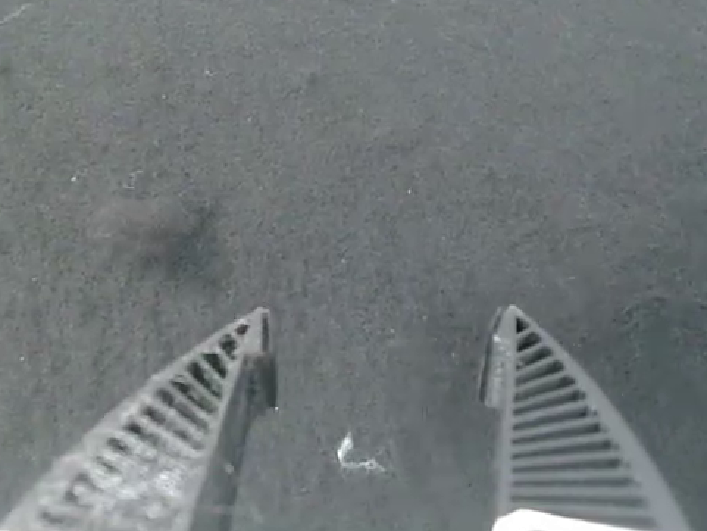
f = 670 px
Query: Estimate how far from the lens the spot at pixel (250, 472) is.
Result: 19 cm
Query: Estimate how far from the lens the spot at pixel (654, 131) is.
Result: 22 cm
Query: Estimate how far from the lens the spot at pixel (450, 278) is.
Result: 21 cm
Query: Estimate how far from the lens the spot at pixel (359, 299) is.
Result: 21 cm
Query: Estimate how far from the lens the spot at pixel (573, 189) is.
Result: 22 cm
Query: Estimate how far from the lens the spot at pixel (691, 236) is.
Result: 21 cm
